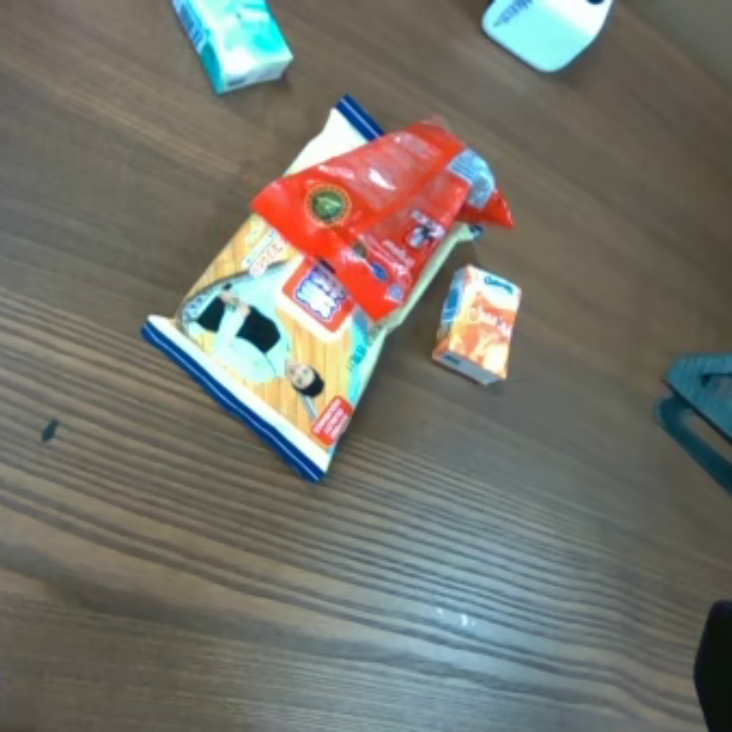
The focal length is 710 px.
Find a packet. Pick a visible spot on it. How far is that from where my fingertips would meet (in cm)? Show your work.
Where the fingertips would meet: pixel (340, 641), depth ~ 9.5 cm
Packet: pixel (270, 335), depth ~ 41.1 cm
Ahead = object depth - fingertip depth = 41.1 - 9.5 = 31.6 cm
Right of the fingertips ~ -4.4 cm
Down from the fingertips ~ -6.7 cm
Straight-line distance = sqrt(ahead**2 + right**2 + down**2) = sqrt(31.6**2 + (-4.4)**2 + (-6.7)**2) = 32.6 cm
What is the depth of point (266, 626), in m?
0.422
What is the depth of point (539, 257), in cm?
57.5
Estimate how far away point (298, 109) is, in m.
0.486
